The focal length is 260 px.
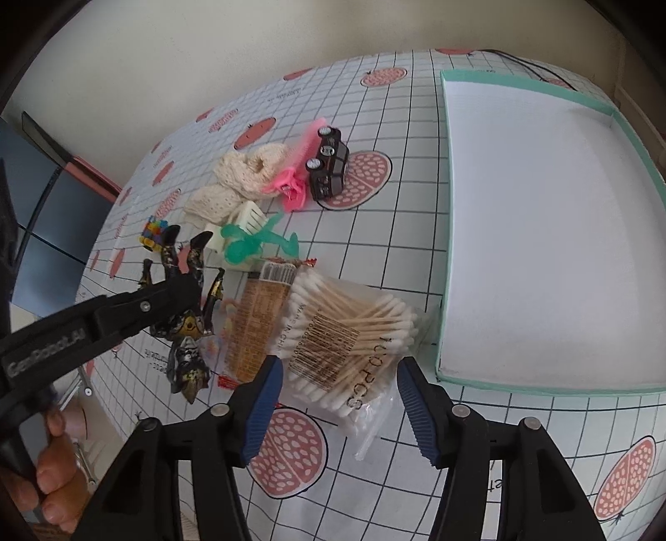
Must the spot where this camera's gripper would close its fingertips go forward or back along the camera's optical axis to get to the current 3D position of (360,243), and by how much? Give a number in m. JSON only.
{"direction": "forward", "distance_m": 0.047}

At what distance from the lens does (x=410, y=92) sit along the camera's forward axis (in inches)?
8.69

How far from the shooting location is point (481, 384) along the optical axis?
114 mm

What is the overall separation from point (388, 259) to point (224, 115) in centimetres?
51.2

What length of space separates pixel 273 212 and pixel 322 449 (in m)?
0.193

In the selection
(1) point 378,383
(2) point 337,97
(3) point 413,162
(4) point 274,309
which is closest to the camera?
(1) point 378,383

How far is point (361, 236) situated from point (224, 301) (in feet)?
0.408

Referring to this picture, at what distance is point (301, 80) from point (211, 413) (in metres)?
0.507

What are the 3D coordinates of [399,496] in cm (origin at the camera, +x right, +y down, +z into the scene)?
(3.5, 11.5, 11.0)

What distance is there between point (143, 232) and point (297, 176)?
9.17 inches

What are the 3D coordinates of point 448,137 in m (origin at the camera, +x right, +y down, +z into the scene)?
(0.088, -0.128, 0.162)

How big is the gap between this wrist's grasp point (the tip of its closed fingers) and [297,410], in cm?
4.8

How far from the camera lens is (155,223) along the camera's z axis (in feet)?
0.862

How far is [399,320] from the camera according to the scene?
12.5 cm

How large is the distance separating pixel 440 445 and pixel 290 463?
115 millimetres

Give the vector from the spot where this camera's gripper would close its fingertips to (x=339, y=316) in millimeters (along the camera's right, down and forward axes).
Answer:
(0, -26, 4)

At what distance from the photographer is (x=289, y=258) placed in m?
0.189

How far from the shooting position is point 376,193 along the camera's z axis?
0.616ft

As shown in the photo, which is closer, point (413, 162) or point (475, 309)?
point (475, 309)

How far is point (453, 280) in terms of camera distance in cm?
13.9

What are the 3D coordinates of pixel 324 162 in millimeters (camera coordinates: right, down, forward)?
(-11, -102, 175)

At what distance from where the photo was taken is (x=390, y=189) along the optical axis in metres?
0.184

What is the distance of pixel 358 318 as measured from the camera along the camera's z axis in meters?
0.130

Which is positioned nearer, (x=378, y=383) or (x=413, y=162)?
(x=378, y=383)

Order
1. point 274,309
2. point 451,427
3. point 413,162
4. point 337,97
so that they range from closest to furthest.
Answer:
point 451,427, point 274,309, point 413,162, point 337,97

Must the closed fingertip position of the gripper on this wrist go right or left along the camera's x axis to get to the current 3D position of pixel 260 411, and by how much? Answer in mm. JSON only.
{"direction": "left", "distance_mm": 29}

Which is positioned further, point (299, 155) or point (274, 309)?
point (299, 155)
